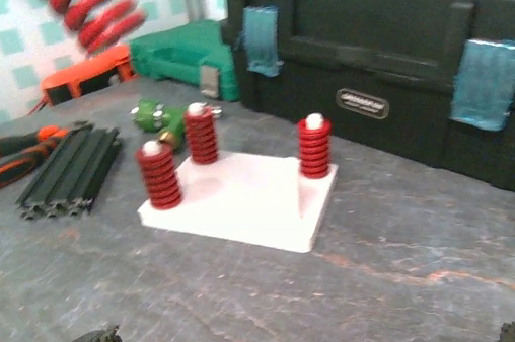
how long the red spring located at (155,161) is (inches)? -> Roughly 2.4 in
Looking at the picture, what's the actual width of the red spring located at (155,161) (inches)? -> Roughly 1.0 in
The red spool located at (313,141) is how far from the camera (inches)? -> Roughly 13.8 in
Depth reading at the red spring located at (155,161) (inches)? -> Roughly 12.5 in
